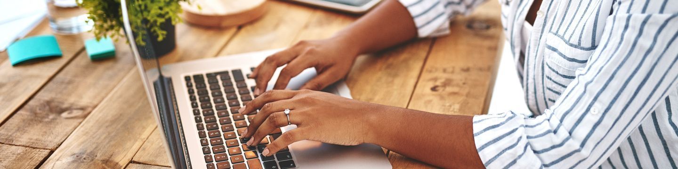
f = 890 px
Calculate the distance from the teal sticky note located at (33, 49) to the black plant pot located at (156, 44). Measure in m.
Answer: 0.17
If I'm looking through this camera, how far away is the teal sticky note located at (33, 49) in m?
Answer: 1.22
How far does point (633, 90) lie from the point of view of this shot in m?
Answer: 0.87
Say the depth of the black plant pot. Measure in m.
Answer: 1.21
